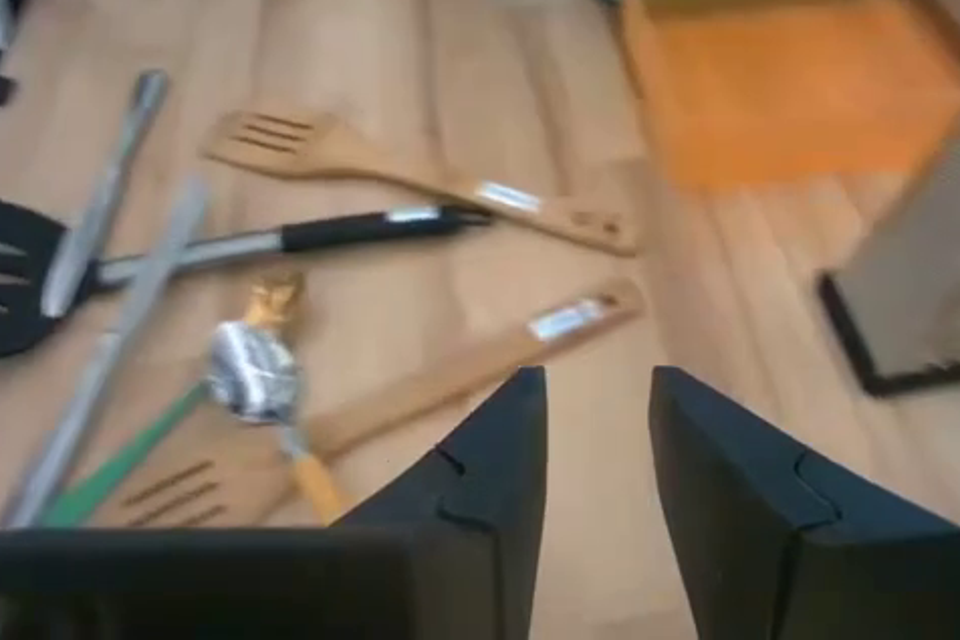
(1) How far does the hand need to go straight ahead to be even with the pale cream-handled utensil at (x=283, y=142)?
Solution: 353 millimeters
(2) Does the end effector need a leftward or rightward shift to align with the pale cream-handled utensil at (x=283, y=142)?
Solution: left
